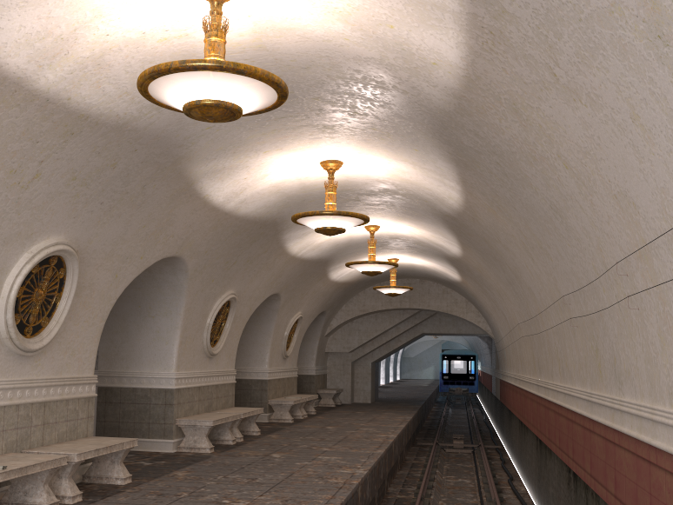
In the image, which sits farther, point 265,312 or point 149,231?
point 265,312

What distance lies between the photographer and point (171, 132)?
769cm

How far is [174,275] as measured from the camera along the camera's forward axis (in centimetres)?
1135

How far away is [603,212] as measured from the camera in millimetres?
5179

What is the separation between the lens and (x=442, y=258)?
56.6 ft

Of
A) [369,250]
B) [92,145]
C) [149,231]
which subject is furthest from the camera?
[369,250]

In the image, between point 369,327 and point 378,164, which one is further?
point 369,327

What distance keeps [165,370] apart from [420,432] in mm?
16608

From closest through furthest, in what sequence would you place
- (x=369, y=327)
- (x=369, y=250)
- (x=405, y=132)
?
(x=405, y=132), (x=369, y=250), (x=369, y=327)

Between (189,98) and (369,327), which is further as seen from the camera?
(369,327)

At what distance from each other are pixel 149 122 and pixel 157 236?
2617 mm

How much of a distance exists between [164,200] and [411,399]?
21.7 metres

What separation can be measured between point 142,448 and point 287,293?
6.12 m

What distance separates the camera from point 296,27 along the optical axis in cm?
593

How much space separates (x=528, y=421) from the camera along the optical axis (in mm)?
14256

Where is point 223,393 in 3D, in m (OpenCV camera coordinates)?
(-2.12, 2.64, 14.27)

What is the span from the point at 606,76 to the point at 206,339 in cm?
1013

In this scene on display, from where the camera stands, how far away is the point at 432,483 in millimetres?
15225

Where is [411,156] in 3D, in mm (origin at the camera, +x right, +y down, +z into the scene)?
(858, -1103, 8930)

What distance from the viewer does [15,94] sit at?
18.8ft

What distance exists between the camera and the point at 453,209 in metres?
10.9

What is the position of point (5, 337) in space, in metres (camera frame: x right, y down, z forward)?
(-3.17, 0.81, 7.23)

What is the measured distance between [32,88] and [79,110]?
0.65m
